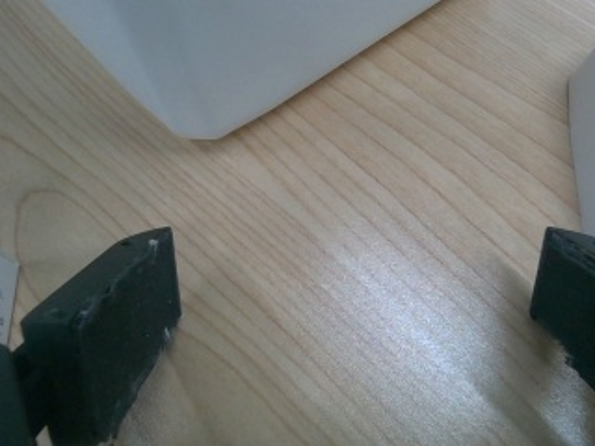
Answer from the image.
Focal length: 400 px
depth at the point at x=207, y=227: 11 cm
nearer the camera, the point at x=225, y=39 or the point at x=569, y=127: the point at x=225, y=39
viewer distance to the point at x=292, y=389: 9 cm
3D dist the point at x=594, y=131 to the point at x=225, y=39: 10 cm
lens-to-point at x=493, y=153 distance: 12 cm
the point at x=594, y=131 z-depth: 11 cm
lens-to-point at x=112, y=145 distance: 13 cm
